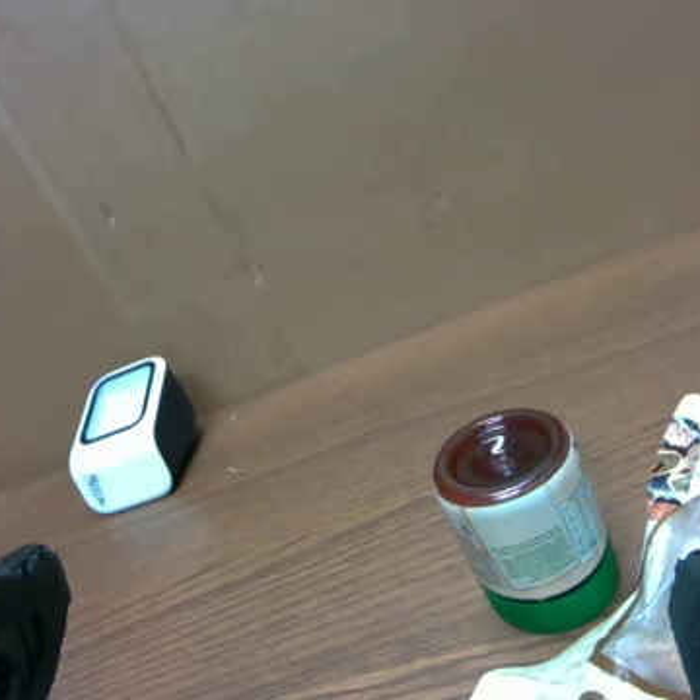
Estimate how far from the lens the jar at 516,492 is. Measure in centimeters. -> approximately 24.9cm
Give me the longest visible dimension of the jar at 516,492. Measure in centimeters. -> approximately 10.1cm
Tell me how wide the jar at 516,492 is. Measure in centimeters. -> approximately 6.0cm
